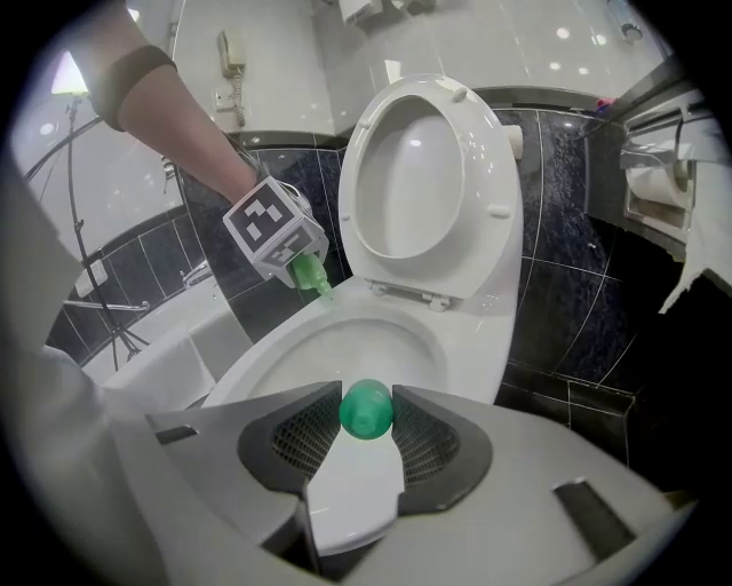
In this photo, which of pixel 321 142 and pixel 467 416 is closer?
pixel 467 416

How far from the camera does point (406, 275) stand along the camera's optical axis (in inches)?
12.13

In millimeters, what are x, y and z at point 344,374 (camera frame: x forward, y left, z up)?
(406, 57, -198)

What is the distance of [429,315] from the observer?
1.005 ft

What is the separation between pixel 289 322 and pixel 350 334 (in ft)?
0.466

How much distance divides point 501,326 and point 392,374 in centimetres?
25.3

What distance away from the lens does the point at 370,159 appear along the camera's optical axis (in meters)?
0.299

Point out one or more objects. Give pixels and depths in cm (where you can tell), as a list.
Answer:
- small green cap (366, 410): 9.2 cm
- white ledge (172, 355)

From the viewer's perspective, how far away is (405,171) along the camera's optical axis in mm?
298

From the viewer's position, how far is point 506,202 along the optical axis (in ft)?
0.595

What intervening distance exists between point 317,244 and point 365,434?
252 millimetres

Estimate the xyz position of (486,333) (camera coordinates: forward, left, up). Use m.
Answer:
(0.240, -0.189, -0.061)

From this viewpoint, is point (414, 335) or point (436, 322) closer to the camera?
point (436, 322)

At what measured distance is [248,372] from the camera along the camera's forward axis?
24.2 cm

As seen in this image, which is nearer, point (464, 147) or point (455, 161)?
point (464, 147)

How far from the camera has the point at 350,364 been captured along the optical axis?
0.419 metres

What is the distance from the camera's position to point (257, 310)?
0.504m

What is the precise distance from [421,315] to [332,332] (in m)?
0.204
